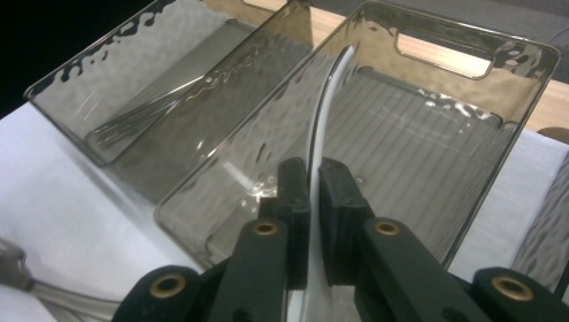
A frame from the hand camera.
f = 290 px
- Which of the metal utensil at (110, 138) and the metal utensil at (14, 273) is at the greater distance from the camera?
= metal utensil at (110, 138)
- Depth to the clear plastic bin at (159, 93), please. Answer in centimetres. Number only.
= 36
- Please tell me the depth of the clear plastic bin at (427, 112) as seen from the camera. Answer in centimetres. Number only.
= 28
